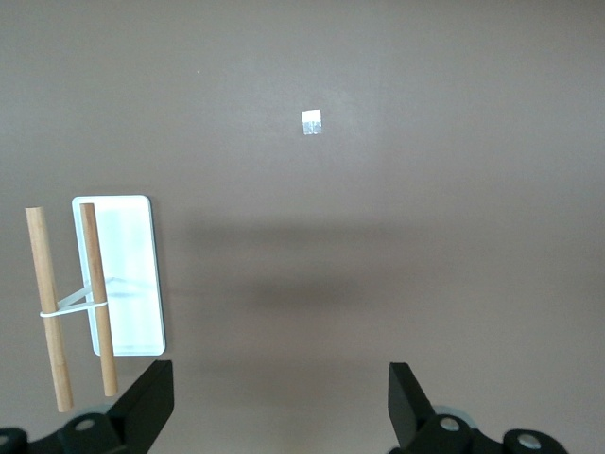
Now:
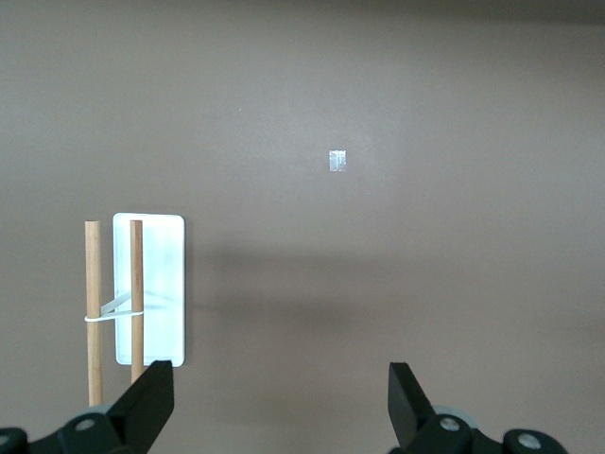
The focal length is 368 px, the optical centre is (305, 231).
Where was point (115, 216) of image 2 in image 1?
[74, 200]
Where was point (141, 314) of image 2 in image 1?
[105, 305]
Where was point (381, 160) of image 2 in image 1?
[360, 118]
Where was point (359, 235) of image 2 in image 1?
[341, 203]
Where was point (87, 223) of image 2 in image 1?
[28, 210]
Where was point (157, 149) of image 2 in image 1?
[111, 123]
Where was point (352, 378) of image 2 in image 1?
[343, 357]
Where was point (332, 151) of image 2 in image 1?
[305, 112]
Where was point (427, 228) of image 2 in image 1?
[416, 191]
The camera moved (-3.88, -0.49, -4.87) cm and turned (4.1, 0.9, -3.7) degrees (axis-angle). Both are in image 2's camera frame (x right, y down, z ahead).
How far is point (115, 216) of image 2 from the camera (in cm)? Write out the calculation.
Same point in image 1: (74, 200)
Lens distortion: small
With the camera's turn undone = (74, 200) rotated by (-4.1, -0.9, 3.7) degrees = (69, 211)
Parallax in x = 69 - 115 = -46 px
Pixels from centre = 69 - 305 = -236 px
Depth = (focal length * move right - pixels from centre * move ahead) / parallax = (368 * (-3.88) - (-236) * (-4.87)) / (-46) = (-1427.84 - 1149.32) / (-46) = -2577.16 / (-46) = 56.0 cm
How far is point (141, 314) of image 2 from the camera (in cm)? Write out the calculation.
Same point in image 1: (105, 305)
Lens distortion: small
With the camera's turn undone = (105, 305) rotated by (-4.1, -0.9, 3.7) degrees = (89, 320)
Parallax in x = 89 - 141 = -52 px
Pixels from centre = 89 - 305 = -216 px
Depth = (focal length * move right - pixels from centre * move ahead) / parallax = (368 * (-3.88) - (-216) * (-4.87)) / (-52) = (-1427.84 - 1051.92) / (-52) = -2479.76 / (-52) = 47.7 cm
